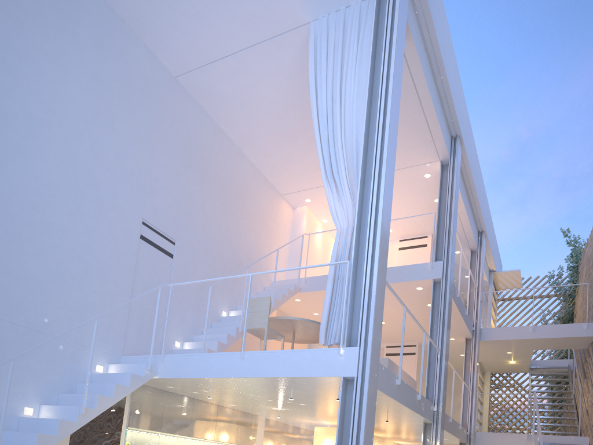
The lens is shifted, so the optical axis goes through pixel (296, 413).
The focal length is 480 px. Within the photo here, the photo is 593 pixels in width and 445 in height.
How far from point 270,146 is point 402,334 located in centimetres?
260

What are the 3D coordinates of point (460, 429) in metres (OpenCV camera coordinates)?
(1.86, 0.17, 5.40)

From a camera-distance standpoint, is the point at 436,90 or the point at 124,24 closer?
the point at 124,24

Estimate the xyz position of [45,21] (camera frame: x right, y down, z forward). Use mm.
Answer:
(-1515, -2371, 2876)

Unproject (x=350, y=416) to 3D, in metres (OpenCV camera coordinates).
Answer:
(0.30, 0.01, 2.62)

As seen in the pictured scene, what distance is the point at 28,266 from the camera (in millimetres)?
2828

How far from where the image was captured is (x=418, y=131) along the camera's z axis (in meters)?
4.17

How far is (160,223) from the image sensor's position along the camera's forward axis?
12.3 feet

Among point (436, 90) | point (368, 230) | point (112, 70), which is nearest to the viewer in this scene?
point (368, 230)

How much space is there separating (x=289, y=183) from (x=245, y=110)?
106cm

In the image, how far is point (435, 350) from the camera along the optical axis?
14.2 ft

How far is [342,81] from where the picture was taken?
3.07 m

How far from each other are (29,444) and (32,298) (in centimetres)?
92

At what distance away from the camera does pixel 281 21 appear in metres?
3.27

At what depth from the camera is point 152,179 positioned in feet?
12.0

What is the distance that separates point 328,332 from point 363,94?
1.51 metres

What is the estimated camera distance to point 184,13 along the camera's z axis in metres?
3.28

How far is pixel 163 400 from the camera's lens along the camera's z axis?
12.5 ft

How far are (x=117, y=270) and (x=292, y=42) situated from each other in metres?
2.07

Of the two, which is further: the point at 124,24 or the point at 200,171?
the point at 200,171

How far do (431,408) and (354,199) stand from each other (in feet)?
6.30

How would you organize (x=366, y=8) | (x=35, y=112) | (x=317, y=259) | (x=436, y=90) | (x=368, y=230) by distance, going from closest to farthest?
(x=368, y=230) → (x=35, y=112) → (x=366, y=8) → (x=436, y=90) → (x=317, y=259)

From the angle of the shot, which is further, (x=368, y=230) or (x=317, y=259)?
(x=317, y=259)
